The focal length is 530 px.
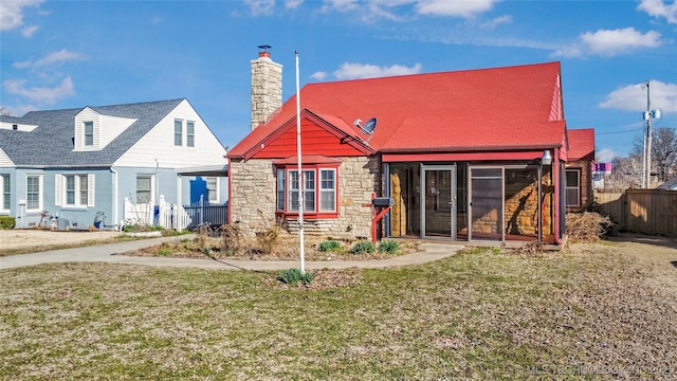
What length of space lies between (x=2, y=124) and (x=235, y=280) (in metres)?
23.2

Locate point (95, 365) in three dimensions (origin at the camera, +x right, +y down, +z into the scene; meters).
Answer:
(-2.63, 1.90, 5.77)

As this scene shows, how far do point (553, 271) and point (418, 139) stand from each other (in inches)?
251

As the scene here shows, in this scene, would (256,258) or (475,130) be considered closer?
(256,258)

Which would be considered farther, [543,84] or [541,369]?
[543,84]

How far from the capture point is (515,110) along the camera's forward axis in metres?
16.9

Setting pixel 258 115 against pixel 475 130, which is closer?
pixel 475 130

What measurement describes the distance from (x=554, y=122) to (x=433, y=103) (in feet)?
15.0

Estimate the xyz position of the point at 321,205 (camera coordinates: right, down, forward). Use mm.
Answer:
(-556, 489, 16953)

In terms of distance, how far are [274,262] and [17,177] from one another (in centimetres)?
1680

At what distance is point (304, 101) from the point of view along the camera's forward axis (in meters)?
21.1

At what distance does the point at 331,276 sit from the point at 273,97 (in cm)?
1142

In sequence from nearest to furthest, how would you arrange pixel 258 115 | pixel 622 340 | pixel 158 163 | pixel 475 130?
pixel 622 340 → pixel 475 130 → pixel 258 115 → pixel 158 163

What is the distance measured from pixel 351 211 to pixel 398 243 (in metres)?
2.34

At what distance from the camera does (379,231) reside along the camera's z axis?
16.8 metres

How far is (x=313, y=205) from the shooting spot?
17.0m

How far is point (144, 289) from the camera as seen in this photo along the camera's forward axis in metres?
9.77

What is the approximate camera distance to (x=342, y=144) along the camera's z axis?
1695 centimetres

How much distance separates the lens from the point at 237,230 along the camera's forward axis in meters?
14.4

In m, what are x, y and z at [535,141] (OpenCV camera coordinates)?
(5.42, -1.35, 14.60)

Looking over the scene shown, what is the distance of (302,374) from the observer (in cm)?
545

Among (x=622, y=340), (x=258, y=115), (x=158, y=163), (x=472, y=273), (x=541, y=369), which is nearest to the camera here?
(x=541, y=369)

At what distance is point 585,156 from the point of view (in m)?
22.0
